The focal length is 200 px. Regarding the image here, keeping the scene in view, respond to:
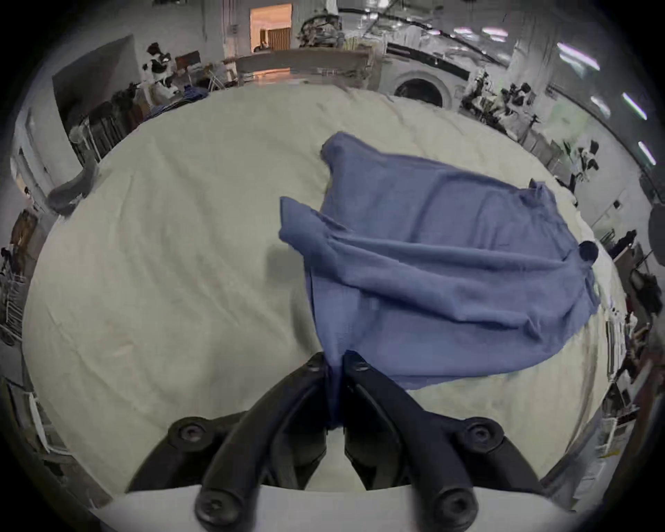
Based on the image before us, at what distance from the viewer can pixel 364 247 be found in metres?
0.158

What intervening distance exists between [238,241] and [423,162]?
246 millimetres

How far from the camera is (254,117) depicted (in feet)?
1.004

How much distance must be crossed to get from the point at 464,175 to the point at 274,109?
0.401m

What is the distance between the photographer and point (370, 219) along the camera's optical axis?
17.4 cm

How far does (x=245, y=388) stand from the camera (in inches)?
4.49

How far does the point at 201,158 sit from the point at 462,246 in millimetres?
365

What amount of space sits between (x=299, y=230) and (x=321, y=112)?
360 mm

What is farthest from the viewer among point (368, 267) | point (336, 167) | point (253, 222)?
point (336, 167)

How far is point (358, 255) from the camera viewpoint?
0.148 m

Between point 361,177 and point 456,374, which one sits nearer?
point 456,374

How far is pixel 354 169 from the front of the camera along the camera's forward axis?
0.202 m

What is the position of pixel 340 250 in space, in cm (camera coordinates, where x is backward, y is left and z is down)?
(-14.8, -0.6, -1.2)

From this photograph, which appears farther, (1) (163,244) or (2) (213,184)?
(2) (213,184)

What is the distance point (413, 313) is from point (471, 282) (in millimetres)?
77

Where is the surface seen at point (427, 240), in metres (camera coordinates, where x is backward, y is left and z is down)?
(-0.185, -0.096, -0.026)

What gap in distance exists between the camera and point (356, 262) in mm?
148

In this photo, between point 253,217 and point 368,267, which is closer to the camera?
point 368,267

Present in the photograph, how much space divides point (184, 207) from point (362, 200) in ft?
0.647

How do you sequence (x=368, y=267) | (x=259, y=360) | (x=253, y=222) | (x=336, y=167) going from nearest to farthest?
(x=259, y=360) → (x=368, y=267) → (x=253, y=222) → (x=336, y=167)

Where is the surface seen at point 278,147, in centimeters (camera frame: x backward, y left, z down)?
(-24.3, 7.8, -17.0)

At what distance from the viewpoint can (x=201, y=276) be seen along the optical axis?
14.6 cm

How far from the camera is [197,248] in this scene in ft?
0.516
